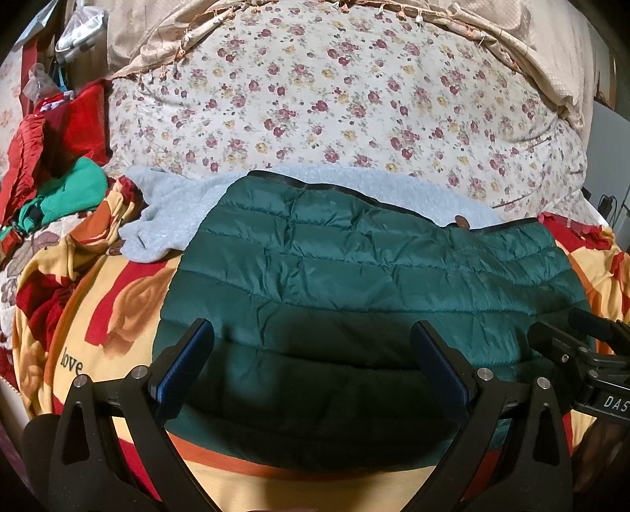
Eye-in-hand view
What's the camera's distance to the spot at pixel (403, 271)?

16.9 cm.

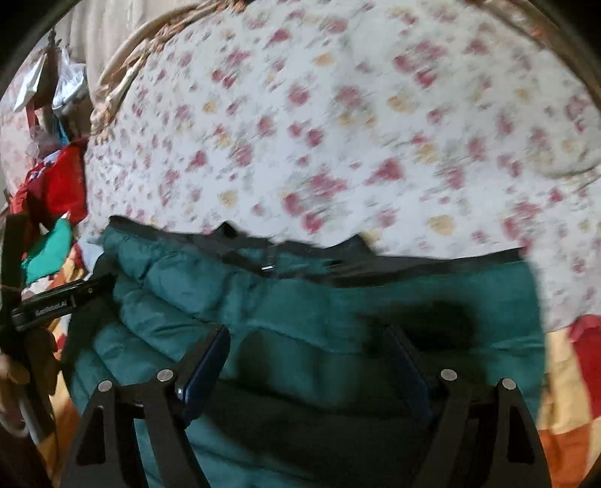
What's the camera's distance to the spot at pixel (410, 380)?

7.6 cm.

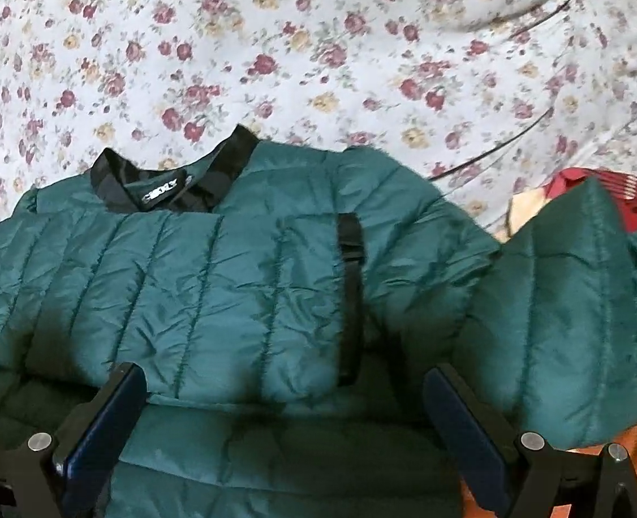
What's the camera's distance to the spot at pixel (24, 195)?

29.5 cm.

